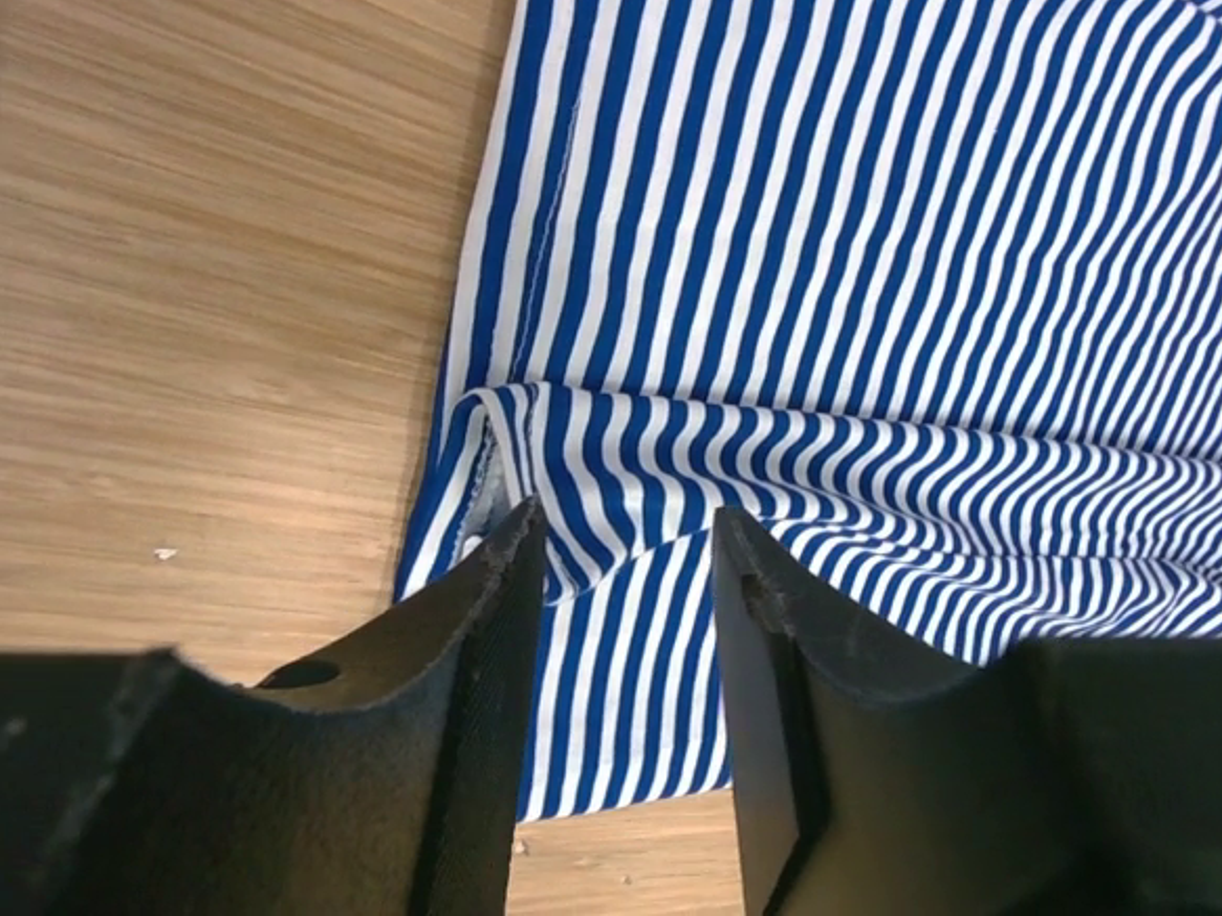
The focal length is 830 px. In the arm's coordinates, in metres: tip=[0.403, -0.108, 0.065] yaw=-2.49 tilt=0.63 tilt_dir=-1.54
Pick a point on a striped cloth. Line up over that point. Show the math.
Striped cloth: pixel (893, 229)
Going straight down, the gripper lands at: (558, 433)
Gap right in the image ≈ 0.091 m
Gap up in the image ≈ 0.040 m
Image right, in the arm's axes = (cos(yaw), sin(yaw)) = (cos(-2.49), sin(-2.49)) = (-0.795, -0.606)
Image up, in the arm's axes = (-sin(yaw), cos(yaw)) = (0.606, -0.795)
Move = gap right × image right + gap up × image up = 0.091 × (-0.795, -0.606) + 0.040 × (0.606, -0.795) = (-0.048, -0.087) m
Goal = tip + move = (0.403, -0.108) + (-0.048, -0.087) = (0.355, -0.195) m
Length of the move = √((-0.048)² + (-0.087)²) = 0.099 m
Lined up before the move (within 0.02 m)? 0.099 ≥ 0.02, so no
